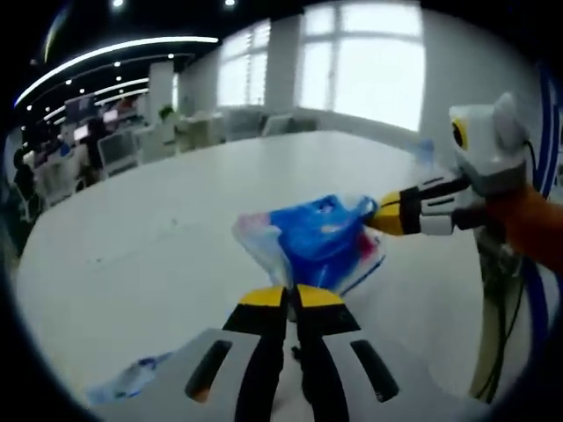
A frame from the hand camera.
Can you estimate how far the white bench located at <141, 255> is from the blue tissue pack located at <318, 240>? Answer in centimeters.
About 30.7 centimeters.
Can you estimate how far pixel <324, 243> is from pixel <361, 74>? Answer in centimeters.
About 237.8 centimeters.
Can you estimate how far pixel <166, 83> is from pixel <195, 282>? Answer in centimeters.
About 580.0 centimeters.
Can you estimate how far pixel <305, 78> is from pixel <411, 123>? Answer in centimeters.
About 154.8 centimeters.
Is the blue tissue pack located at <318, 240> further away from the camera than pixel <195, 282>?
Nope.
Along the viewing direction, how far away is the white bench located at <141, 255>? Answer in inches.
About 9.6 inches.
